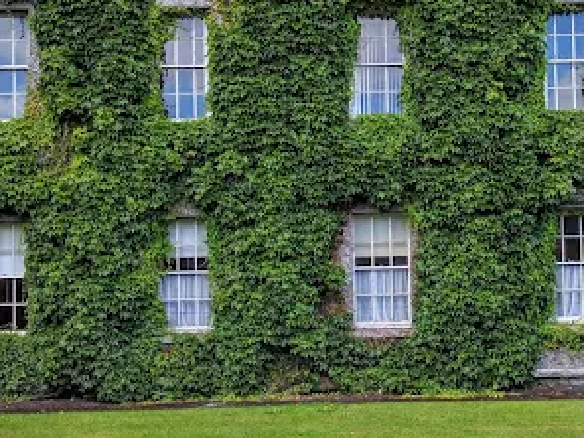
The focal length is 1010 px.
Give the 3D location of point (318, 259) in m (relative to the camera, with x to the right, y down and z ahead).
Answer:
(0.52, 0.78, 19.52)

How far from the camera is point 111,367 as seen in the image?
64.6 feet

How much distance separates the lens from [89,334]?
1966 centimetres

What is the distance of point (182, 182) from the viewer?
19965 millimetres

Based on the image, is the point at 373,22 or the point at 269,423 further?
the point at 373,22

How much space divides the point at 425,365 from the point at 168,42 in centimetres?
823

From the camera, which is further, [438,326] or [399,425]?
[438,326]

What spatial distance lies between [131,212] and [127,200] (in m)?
0.24

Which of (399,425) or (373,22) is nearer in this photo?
(399,425)

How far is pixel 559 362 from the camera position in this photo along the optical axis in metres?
19.3

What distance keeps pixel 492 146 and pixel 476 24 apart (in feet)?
7.97

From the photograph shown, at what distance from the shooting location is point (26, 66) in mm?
20830

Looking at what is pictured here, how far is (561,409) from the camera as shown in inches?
633

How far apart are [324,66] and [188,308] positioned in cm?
548

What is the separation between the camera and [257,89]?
65.1ft

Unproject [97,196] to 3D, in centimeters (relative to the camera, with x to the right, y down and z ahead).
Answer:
(-371, -43, 1989)

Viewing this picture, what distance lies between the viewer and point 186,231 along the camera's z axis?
66.7 ft

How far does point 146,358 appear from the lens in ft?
64.8

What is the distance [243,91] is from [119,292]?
15.0 ft

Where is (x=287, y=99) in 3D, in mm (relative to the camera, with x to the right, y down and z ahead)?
(-82, -2320, 19762)

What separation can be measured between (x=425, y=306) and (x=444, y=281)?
2.09 feet
